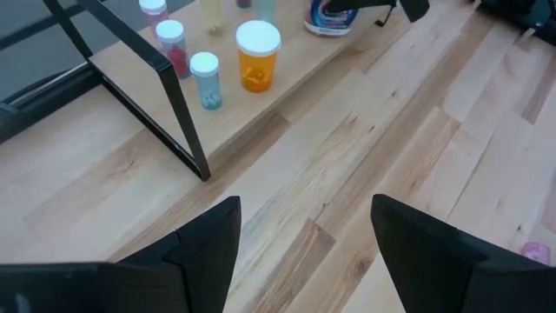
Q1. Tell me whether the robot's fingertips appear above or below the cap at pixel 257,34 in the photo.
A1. In the photo, the robot's fingertips are below the cap at pixel 257,34.

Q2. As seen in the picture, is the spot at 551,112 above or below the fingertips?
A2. The spot at 551,112 appears above the fingertips in the picture.

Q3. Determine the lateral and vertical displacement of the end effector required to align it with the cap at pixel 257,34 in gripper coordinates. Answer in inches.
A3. You'd move 1.4 in left and 3.0 in up.

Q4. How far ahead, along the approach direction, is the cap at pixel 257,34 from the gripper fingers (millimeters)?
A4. 216 mm ahead.

